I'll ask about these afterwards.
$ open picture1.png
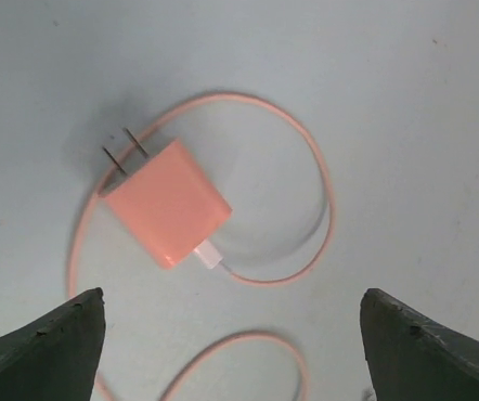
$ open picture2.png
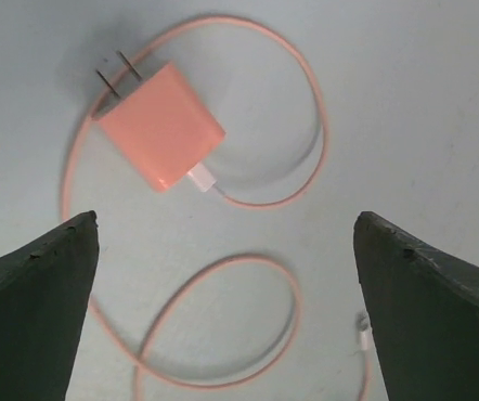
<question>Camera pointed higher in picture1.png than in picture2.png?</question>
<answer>yes</answer>
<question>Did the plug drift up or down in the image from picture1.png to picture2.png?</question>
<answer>up</answer>
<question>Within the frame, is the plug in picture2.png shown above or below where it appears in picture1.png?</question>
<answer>above</answer>
